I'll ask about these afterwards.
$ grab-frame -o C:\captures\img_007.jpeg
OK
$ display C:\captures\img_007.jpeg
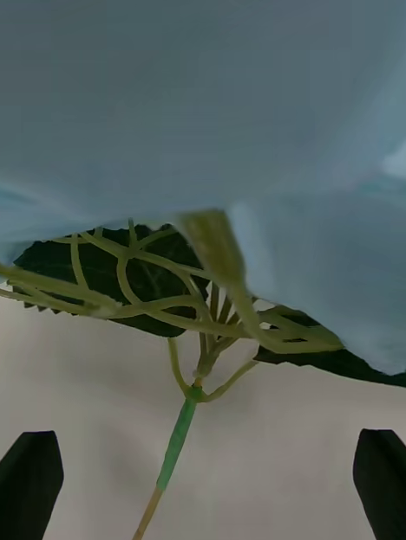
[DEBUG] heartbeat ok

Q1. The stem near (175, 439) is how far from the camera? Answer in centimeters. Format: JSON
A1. {"value_cm": 14.3}

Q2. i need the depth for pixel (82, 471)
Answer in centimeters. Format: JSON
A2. {"value_cm": 14.6}

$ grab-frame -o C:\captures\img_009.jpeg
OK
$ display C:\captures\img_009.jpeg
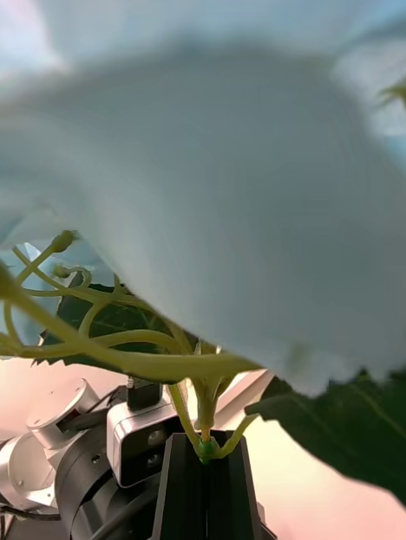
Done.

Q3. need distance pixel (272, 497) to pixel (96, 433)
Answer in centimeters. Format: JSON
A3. {"value_cm": 27.9}

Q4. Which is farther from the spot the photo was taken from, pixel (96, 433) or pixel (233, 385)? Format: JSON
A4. {"value": "pixel (233, 385)"}

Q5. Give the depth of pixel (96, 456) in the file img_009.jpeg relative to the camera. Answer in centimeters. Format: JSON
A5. {"value_cm": 23.7}

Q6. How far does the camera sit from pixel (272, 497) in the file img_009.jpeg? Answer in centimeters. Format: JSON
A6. {"value_cm": 42.1}

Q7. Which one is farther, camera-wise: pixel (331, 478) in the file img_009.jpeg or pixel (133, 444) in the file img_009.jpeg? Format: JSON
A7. {"value": "pixel (331, 478) in the file img_009.jpeg"}

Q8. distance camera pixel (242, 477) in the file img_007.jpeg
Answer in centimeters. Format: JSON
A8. {"value_cm": 14.6}

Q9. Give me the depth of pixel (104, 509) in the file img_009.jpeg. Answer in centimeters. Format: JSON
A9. {"value_cm": 19.5}

